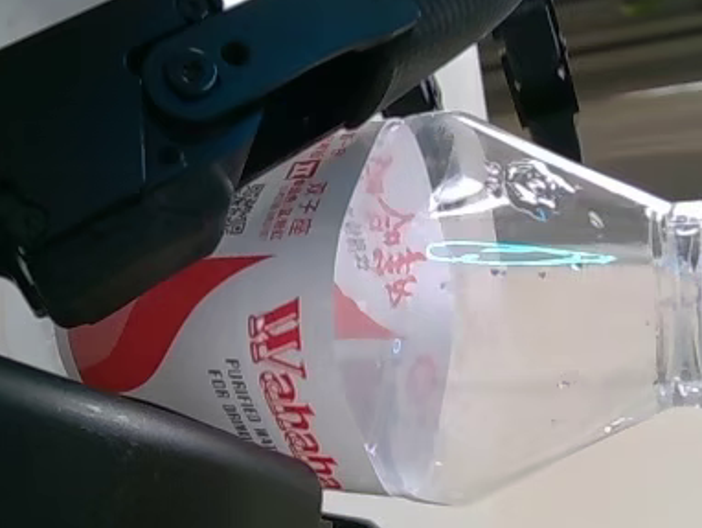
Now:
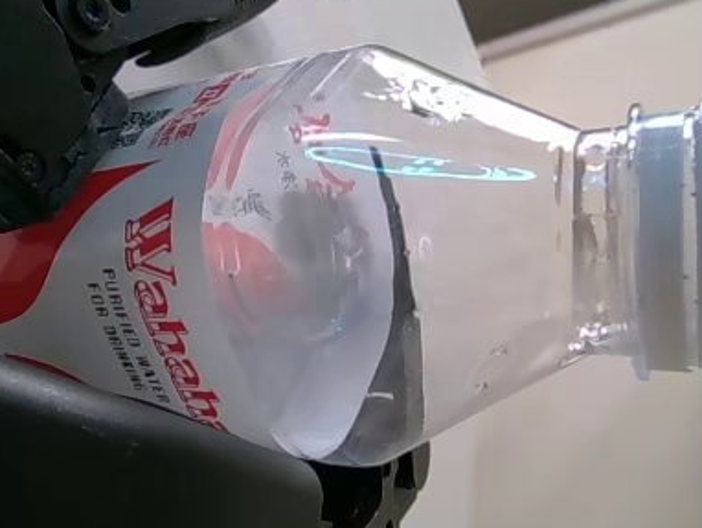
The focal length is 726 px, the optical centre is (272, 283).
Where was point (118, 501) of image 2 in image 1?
on the gripper
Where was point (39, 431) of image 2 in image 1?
on the gripper
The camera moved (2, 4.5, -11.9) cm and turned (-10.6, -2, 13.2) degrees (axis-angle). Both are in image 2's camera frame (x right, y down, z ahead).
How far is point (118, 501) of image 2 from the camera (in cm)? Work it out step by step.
In image 1: it moves with the camera, so can't triangulate
Depth: about 6.5 cm
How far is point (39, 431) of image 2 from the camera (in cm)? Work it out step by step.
In image 1: it moves with the camera, so can't triangulate
Depth: about 6.0 cm
